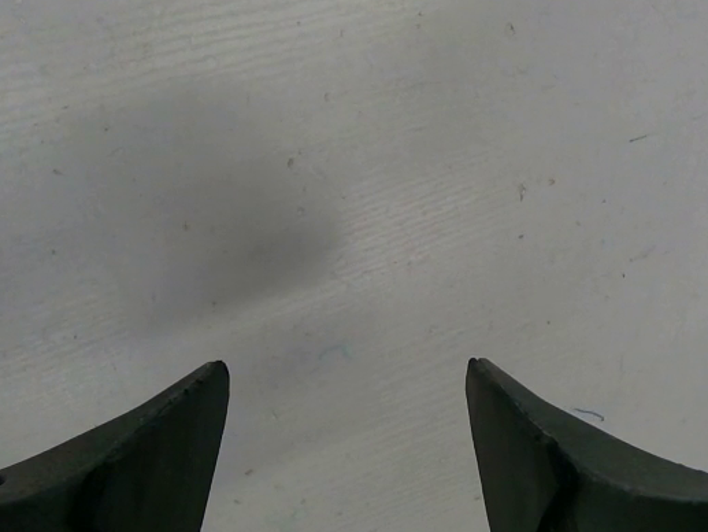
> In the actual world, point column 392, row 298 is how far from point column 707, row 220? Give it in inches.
6.8
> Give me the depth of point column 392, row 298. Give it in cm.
22.7
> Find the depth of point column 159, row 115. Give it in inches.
7.2
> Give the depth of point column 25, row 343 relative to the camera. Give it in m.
0.193
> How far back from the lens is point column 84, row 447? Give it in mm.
89
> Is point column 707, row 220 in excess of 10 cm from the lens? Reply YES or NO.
YES.
